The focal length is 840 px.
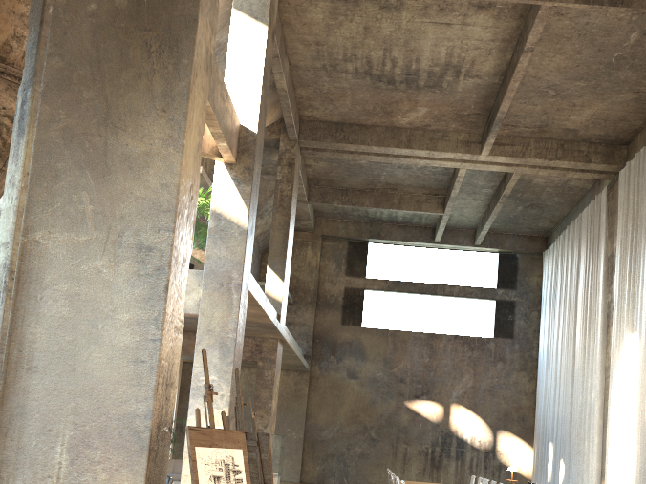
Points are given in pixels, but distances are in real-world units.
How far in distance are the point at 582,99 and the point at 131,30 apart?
1411 cm

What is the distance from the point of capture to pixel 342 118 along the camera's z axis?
69.1 ft

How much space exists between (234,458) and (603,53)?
13139 mm

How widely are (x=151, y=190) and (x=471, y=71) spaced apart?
1282 cm

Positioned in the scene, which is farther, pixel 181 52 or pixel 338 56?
pixel 338 56

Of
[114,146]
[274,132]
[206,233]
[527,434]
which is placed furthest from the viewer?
[527,434]

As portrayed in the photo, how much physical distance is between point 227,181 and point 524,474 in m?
19.2

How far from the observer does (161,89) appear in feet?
20.8

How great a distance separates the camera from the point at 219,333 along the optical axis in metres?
12.8

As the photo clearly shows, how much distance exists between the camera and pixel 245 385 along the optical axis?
28966 mm

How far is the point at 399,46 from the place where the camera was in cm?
1710

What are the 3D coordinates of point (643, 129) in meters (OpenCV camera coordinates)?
(7.49, -2.62, 19.71)

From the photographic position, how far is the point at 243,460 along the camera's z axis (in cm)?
618

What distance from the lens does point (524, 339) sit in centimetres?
2920

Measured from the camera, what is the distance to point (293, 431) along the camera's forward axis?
28490 millimetres

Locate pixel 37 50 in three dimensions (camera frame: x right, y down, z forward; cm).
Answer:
(-248, -165, 768)

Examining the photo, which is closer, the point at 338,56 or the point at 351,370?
the point at 338,56

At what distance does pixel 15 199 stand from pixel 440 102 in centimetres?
1355

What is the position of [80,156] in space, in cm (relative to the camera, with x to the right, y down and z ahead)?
(-174, -61, 626)

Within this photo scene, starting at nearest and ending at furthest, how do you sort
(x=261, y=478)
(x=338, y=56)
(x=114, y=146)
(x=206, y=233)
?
(x=114, y=146) → (x=261, y=478) → (x=206, y=233) → (x=338, y=56)

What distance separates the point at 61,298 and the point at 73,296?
8cm

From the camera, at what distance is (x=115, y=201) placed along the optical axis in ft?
20.2

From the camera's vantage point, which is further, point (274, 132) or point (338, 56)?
point (274, 132)
